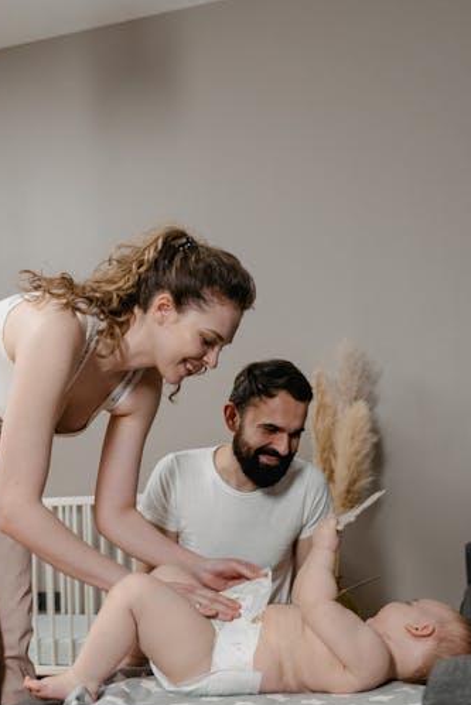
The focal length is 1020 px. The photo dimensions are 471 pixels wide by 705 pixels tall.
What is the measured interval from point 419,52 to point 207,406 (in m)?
1.57

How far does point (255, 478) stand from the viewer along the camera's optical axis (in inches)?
92.9

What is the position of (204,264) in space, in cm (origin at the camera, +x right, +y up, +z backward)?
(-5, 14, -168)

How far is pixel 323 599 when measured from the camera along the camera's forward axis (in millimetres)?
1642

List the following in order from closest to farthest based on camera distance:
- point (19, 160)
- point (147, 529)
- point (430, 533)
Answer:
point (147, 529)
point (430, 533)
point (19, 160)

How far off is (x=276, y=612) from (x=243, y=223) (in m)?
2.62

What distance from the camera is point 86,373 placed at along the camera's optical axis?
1.75 meters

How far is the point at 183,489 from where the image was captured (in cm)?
243

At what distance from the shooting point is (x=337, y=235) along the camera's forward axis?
397cm

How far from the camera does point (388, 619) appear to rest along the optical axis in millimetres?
1743

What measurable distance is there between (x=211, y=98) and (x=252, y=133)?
9.5 inches

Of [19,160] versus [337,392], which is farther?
[19,160]

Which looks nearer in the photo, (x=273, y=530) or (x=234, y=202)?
(x=273, y=530)

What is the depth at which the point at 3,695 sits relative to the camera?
5.97 ft

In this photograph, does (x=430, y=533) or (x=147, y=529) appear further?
(x=430, y=533)

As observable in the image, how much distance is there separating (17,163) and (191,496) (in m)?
2.59

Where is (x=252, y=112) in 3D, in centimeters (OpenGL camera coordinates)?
(7, 96, -417)

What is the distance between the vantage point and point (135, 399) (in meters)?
1.90

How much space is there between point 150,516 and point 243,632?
818mm

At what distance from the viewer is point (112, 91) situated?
4402mm

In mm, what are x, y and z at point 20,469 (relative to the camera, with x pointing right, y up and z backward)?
(-322, -176, -1511)

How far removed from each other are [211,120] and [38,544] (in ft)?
9.78

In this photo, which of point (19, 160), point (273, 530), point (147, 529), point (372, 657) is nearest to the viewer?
point (372, 657)
